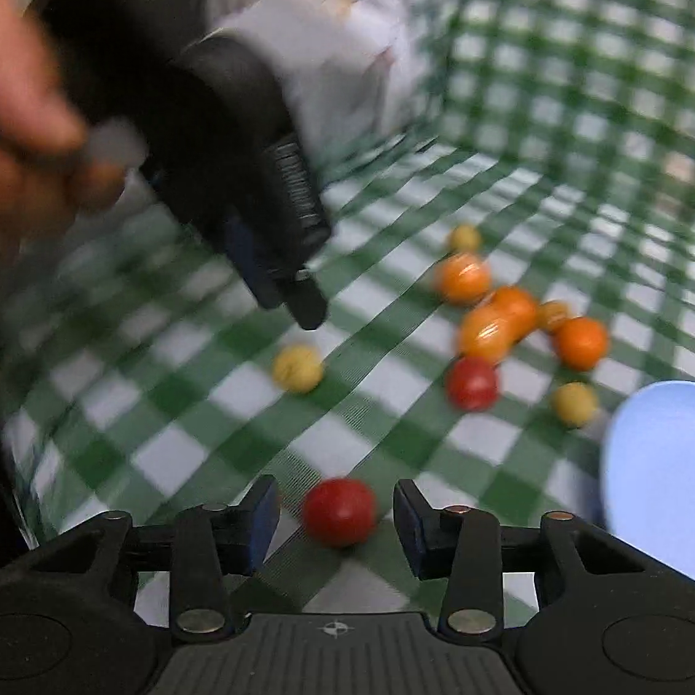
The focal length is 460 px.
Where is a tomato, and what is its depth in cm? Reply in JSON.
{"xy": [339, 507], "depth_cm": 19.1}
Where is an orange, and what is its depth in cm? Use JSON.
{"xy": [578, 341], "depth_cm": 28.0}
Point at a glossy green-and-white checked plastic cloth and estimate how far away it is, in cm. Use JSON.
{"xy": [629, 130], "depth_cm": 41.0}
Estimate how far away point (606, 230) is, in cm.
41.9
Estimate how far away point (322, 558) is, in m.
0.20
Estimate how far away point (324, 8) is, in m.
0.41
